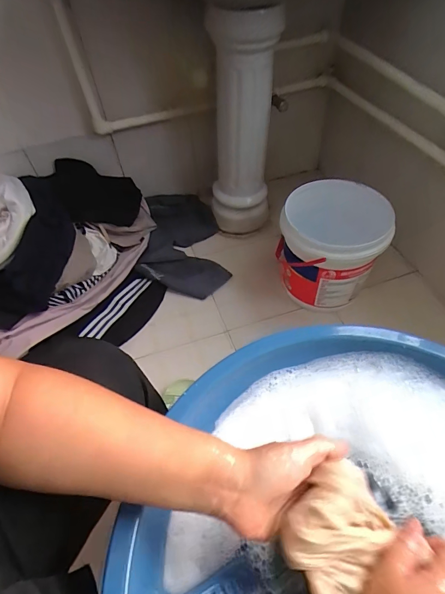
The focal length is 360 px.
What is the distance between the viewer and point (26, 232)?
0.889 meters

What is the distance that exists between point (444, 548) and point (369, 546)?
2.79 inches

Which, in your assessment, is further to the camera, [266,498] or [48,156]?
[48,156]

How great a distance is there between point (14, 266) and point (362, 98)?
114.3cm

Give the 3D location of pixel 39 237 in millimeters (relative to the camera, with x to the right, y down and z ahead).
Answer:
(-460, -149, 895)

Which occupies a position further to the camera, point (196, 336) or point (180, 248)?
point (180, 248)

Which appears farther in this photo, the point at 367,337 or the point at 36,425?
the point at 367,337

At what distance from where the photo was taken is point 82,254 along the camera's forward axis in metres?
0.988

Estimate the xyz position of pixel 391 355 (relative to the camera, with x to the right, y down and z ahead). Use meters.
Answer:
(0.216, 0.074, 0.455)

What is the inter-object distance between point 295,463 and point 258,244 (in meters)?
0.891

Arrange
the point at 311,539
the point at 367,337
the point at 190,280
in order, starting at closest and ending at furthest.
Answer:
the point at 311,539
the point at 367,337
the point at 190,280

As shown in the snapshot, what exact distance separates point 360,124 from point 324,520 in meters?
1.298

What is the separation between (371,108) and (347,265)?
690 mm

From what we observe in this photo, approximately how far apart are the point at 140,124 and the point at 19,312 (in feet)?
2.063

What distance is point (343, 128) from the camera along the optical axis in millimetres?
1250

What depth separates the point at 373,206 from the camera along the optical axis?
95.4 cm

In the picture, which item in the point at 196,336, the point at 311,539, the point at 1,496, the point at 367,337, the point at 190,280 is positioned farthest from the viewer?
the point at 190,280

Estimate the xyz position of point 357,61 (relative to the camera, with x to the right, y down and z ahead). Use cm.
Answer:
(39.7, -69.1, 104.8)

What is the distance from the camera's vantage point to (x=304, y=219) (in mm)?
996

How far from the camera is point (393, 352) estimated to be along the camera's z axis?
1.483ft

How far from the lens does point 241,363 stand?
0.435 meters

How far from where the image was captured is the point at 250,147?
1.017 m

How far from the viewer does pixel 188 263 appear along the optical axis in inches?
42.66
